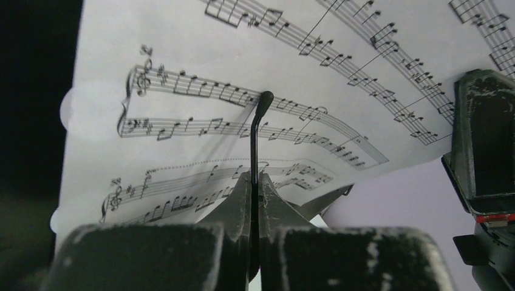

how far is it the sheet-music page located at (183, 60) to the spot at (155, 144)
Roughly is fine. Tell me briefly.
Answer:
About 45 millimeters apart.
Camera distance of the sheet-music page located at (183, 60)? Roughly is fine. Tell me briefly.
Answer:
It's about 108 millimeters away.
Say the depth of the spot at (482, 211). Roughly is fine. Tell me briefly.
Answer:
Looks like 155 millimeters.
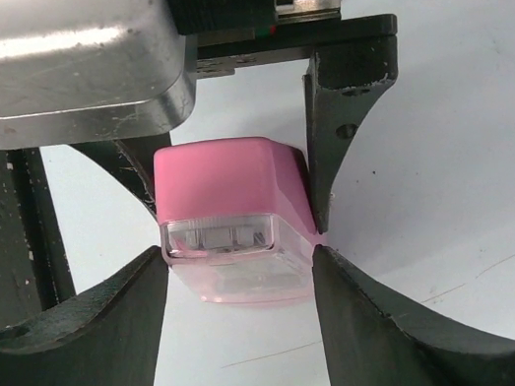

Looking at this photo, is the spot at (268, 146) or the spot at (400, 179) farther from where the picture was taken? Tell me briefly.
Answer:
the spot at (400, 179)
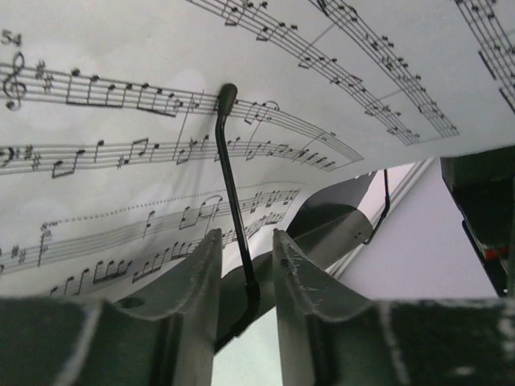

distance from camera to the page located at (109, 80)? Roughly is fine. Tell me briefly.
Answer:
About 80 millimeters.
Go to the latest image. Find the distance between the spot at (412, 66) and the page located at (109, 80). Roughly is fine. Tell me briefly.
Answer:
96 millimeters or so.
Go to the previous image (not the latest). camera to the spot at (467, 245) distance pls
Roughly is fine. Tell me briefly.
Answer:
Estimated at 317 millimeters.
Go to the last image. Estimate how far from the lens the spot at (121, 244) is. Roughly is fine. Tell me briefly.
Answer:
Close to 118 millimeters.
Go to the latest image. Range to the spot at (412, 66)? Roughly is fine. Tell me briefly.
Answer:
116 millimeters, roughly.
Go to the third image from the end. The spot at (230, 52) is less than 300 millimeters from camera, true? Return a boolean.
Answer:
True
